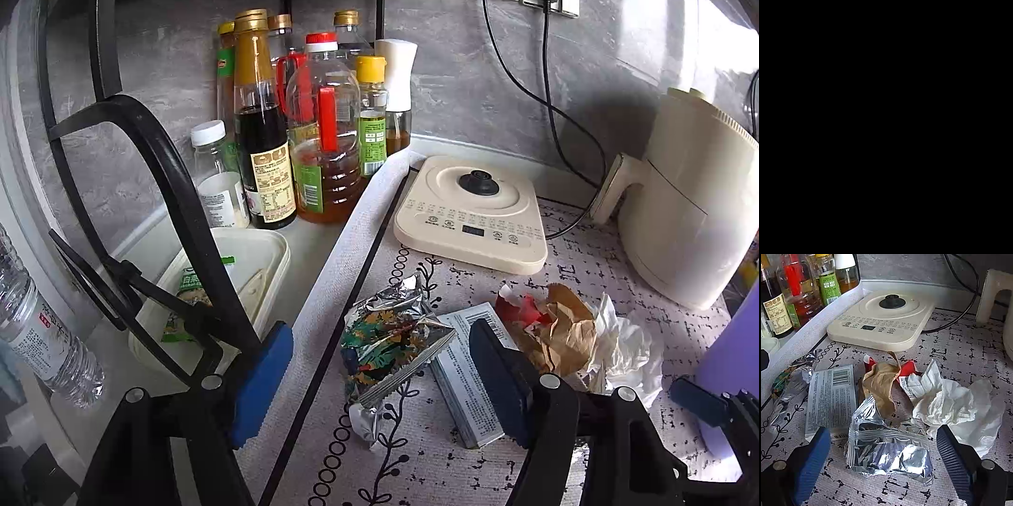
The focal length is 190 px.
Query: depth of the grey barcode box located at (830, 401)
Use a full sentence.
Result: The depth of the grey barcode box located at (830, 401) is 0.221 meters.
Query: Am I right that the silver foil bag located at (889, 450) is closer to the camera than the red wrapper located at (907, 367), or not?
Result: Yes.
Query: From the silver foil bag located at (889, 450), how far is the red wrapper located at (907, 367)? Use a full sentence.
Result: The distance from the silver foil bag located at (889, 450) to the red wrapper located at (907, 367) is 0.124 meters.
